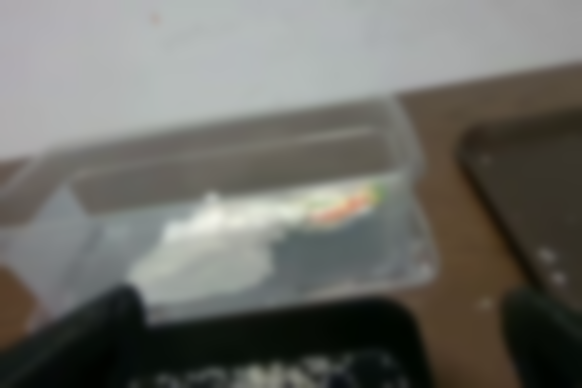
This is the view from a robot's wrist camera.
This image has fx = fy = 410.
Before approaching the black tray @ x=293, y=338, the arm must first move 1.8 cm left and 14.4 cm down.
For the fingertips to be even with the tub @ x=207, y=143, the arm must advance 28.7 cm.
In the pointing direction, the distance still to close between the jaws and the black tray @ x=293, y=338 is 11.4 cm.
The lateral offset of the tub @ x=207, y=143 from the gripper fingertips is 10.9 cm left.
